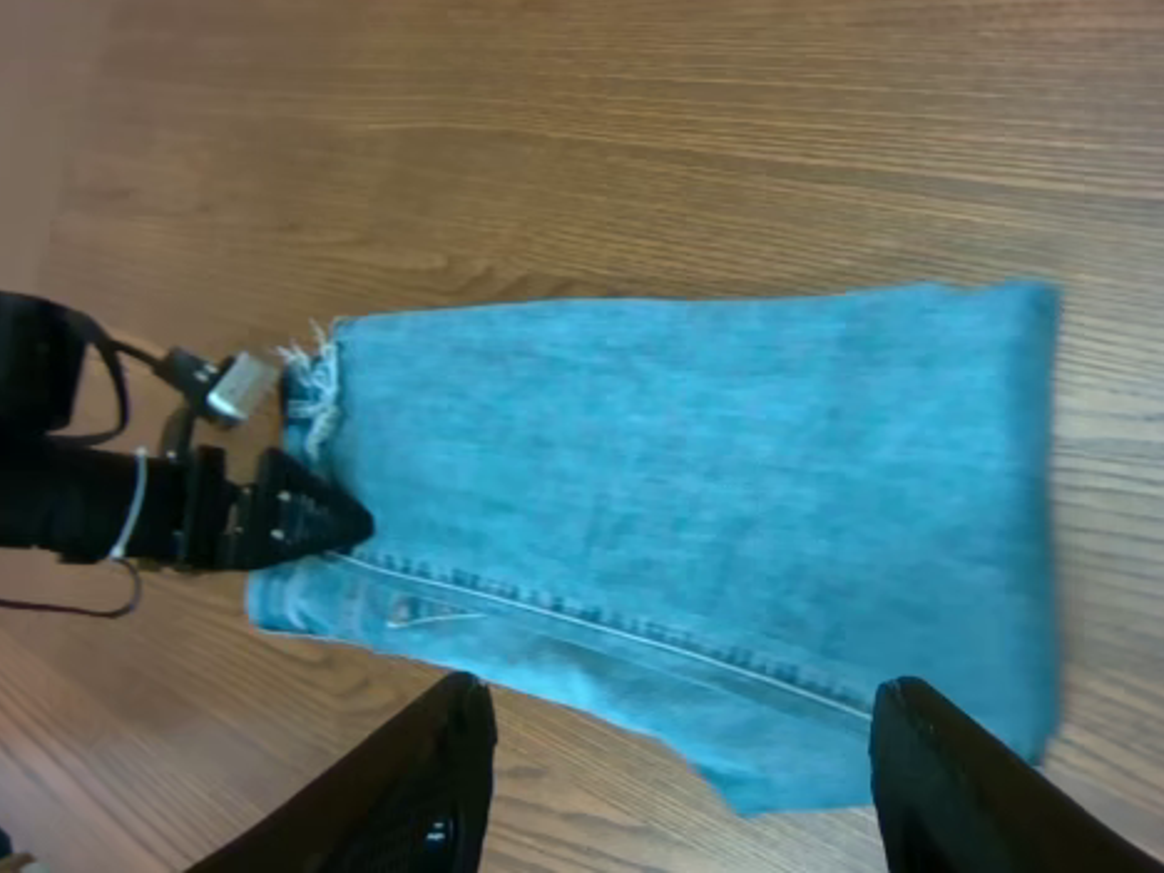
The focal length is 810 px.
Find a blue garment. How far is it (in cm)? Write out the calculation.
Location: (700, 496)
Edges: (650, 300), (661, 738)
Size in pixels = √((661 - 650)² + (738 - 300)²) = 438 px
Real size ≈ 24.3 cm
Distance from the camera = focal length × real size / size in pixels = 810 × 24.3 / 438 = 44.9 cm
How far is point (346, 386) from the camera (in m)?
0.548
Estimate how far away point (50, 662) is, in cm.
67.3
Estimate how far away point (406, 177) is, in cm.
56.9
